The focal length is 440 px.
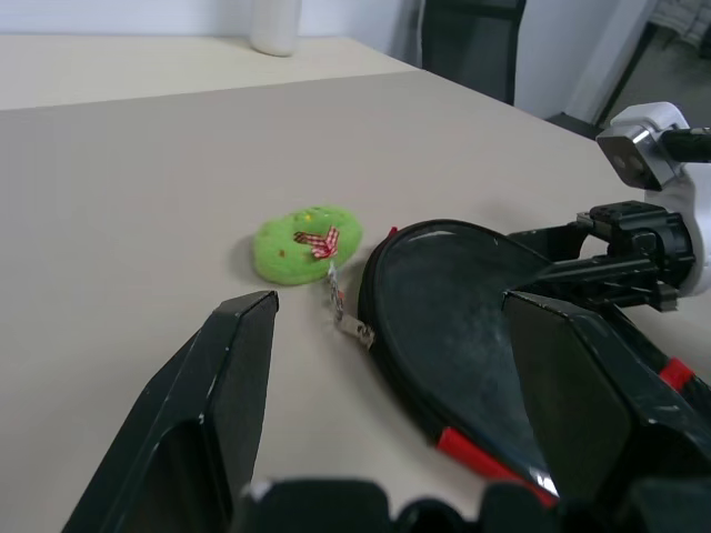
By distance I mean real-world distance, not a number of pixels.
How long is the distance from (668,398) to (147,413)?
0.07 m

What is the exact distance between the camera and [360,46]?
849 millimetres

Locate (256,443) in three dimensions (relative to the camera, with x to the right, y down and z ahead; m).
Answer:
(-0.018, 0.032, 0.079)

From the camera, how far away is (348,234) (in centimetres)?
27.6

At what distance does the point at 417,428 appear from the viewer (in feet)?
0.65

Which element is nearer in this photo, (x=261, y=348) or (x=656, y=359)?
(x=261, y=348)

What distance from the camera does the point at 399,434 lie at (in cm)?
19.4

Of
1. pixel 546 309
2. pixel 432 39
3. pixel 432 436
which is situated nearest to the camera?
pixel 546 309

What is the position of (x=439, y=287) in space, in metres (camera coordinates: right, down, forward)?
(0.048, 0.010, 0.253)

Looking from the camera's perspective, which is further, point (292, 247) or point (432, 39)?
point (432, 39)

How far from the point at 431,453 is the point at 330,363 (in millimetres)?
63

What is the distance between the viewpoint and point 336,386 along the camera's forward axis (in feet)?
0.68

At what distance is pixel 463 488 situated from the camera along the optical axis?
17.9 cm

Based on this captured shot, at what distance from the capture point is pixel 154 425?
0.06 metres

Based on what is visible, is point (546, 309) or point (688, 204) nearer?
point (546, 309)

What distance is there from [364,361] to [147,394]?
0.17 meters

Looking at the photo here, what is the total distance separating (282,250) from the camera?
252 millimetres

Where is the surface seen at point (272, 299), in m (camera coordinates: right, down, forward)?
(-0.019, 0.007, 0.102)

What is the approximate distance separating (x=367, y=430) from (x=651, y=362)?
15.3 cm

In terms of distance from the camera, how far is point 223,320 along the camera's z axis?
0.08 m

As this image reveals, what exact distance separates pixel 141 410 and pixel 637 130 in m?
0.27

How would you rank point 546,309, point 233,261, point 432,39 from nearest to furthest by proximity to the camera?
1. point 546,309
2. point 233,261
3. point 432,39

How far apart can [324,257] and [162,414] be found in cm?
19.8
